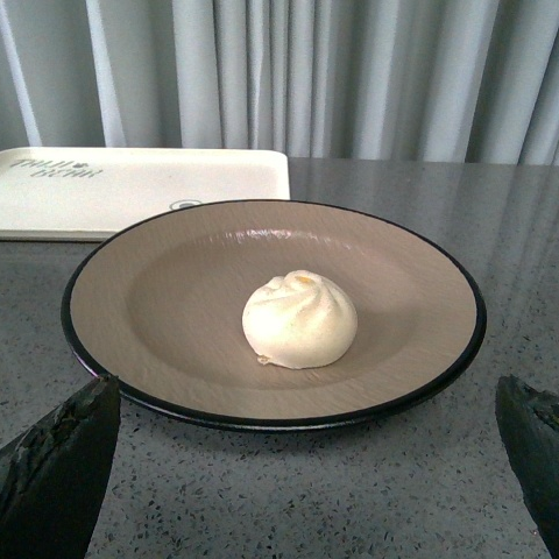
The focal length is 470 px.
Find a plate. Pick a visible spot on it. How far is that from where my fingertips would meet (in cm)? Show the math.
Where the fingertips would meet: pixel (296, 389), depth ~ 10.0 cm
Plate: pixel (155, 302), depth ~ 27.9 cm
Ahead = object depth - fingertip depth = 27.9 - 10.0 = 17.9 cm
Right of the fingertips ~ -7.1 cm
Down from the fingertips ~ -1.2 cm
Straight-line distance = sqrt(ahead**2 + right**2 + down**2) = sqrt(17.9**2 + (-7.1)**2 + (-1.2)**2) = 19.3 cm
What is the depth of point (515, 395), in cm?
9.2
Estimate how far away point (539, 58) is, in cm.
56.5
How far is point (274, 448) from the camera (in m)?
0.217
